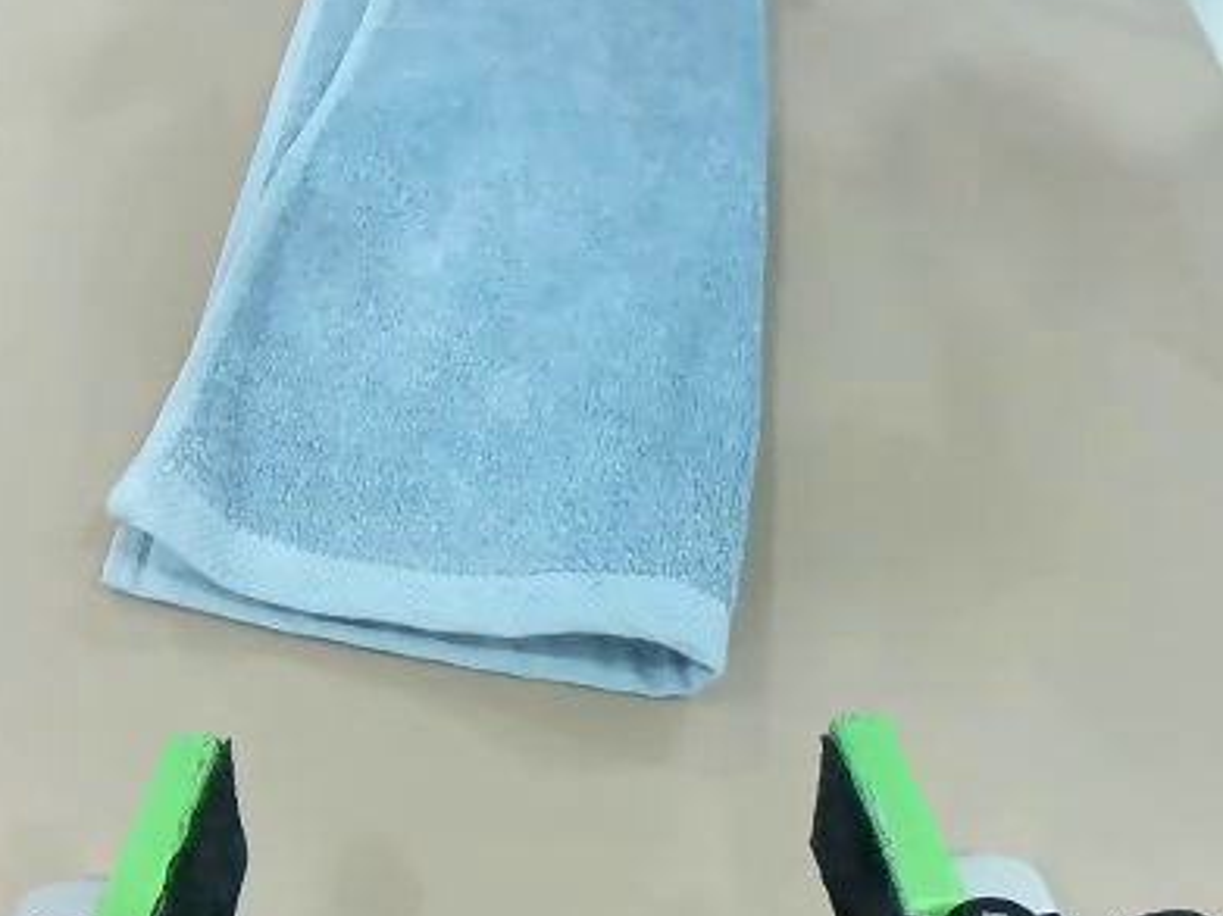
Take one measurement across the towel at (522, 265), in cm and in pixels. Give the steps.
True size ≈ 17.4 cm
Edge pixels: (236, 218), (764, 306)
Size in pixels = √((764 - 236)² + (306 - 218)²) = 535 px
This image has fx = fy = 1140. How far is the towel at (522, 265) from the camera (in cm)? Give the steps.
Distance = focal length · true size / size in pixels = 1140 · 17.4 / 535 = 37.1 cm
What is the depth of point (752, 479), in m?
0.327
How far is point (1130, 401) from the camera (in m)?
0.359
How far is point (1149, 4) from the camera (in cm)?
50.2
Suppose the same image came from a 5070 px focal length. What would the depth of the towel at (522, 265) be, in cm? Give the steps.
Distance = focal length · true size / size in pixels = 5070 · 17.4 / 535 = 164.9 cm
